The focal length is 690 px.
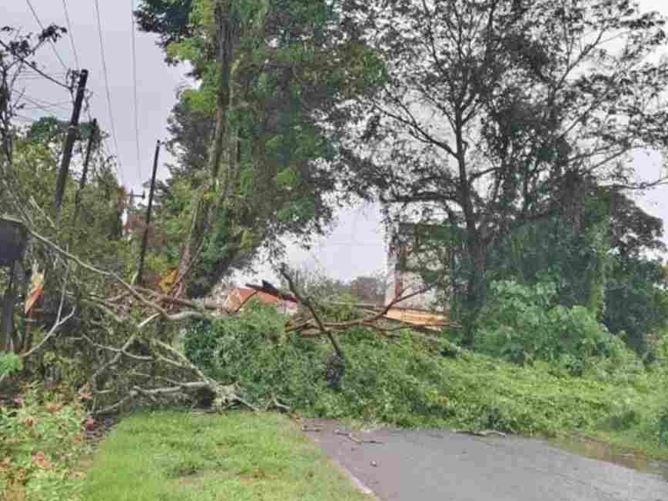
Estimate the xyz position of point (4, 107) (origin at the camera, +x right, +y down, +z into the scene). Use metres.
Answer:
(-4.99, -2.16, 10.41)

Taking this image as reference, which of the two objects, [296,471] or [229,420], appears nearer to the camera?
[296,471]

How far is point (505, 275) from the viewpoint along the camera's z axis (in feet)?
70.3

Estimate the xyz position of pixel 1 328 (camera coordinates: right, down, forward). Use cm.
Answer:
(-364, 86, 755)

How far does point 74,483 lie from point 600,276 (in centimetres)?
2022

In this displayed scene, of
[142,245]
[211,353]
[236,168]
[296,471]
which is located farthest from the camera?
[142,245]

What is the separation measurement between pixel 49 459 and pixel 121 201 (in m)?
16.6

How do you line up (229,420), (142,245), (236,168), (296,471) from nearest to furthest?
(296,471), (229,420), (236,168), (142,245)

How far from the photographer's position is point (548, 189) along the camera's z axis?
21.7 meters

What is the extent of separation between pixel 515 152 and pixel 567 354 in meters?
7.11

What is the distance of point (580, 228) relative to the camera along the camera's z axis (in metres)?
22.1

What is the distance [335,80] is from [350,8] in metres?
4.82

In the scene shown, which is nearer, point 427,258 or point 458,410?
point 458,410

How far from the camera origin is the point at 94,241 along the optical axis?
51.5 feet

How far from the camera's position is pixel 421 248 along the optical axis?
74.3 feet

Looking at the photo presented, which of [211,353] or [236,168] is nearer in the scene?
[211,353]

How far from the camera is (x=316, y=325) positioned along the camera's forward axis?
11.3m

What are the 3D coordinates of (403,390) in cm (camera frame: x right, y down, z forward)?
(109, 220, 1083)

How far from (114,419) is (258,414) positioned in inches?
73.5

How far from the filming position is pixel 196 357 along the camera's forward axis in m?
10.4

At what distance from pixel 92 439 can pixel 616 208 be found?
65.4ft

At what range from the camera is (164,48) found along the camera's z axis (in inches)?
764

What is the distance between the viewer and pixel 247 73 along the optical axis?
15399 mm
